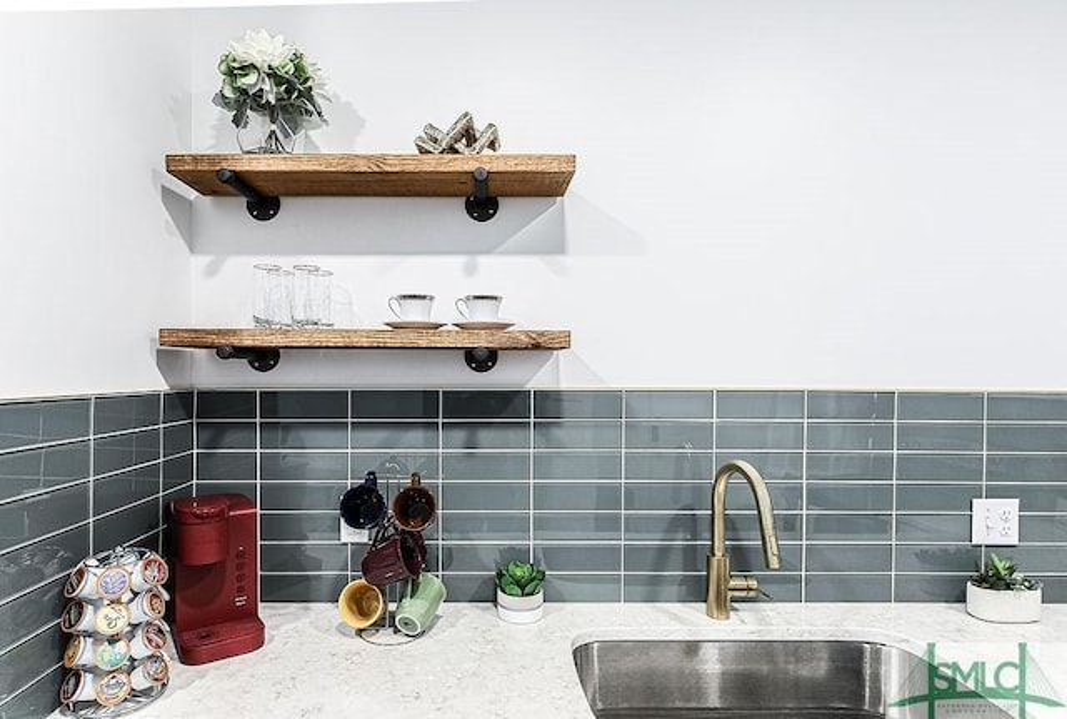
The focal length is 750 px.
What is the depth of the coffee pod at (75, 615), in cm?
114.3
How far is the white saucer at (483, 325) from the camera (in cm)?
145.7
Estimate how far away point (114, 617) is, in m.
1.142
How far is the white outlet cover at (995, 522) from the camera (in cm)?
164.9
